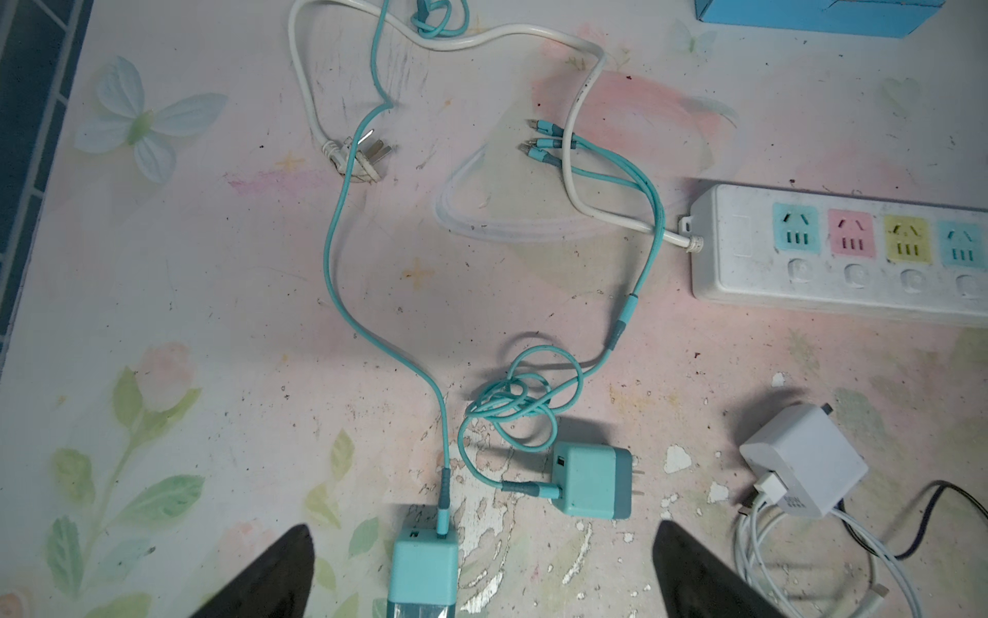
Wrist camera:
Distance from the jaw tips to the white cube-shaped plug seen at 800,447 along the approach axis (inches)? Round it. Around 4 in forward.
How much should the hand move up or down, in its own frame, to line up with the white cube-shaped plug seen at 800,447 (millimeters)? Shift 74 mm down.
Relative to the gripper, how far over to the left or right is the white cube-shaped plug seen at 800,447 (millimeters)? I'd say 205 mm right.
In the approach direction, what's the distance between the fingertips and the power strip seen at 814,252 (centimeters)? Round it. About 18 cm, forward only.
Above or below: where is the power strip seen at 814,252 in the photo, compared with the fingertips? The power strip seen at 814,252 appears above the fingertips in the photo.
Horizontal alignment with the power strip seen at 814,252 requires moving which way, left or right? Right, I think.
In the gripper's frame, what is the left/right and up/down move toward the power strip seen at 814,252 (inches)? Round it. Shift 9 in right and 1 in up.
